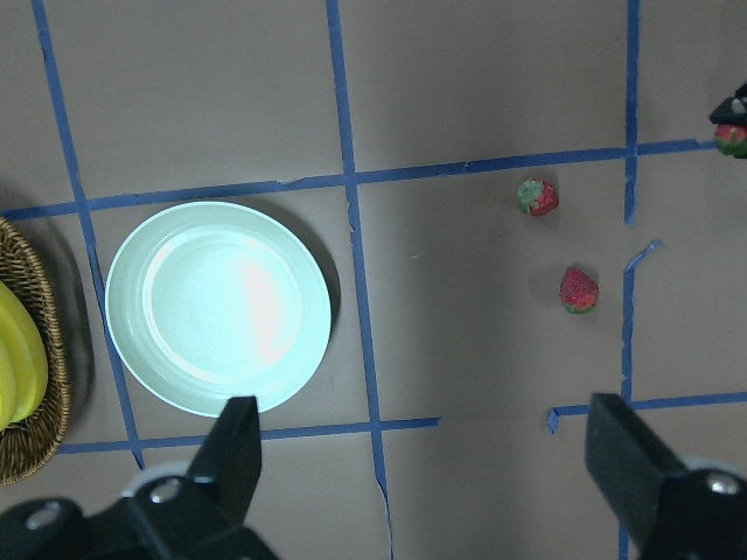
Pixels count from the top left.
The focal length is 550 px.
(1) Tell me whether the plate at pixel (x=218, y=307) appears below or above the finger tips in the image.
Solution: Above
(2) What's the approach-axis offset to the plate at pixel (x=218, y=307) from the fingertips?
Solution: Roughly 325 mm
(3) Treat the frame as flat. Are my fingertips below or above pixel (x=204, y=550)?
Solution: Above
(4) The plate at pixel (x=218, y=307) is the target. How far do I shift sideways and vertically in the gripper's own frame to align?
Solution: Left: 167 mm and down: 57 mm
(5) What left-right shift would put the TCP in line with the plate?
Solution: Left: 167 mm
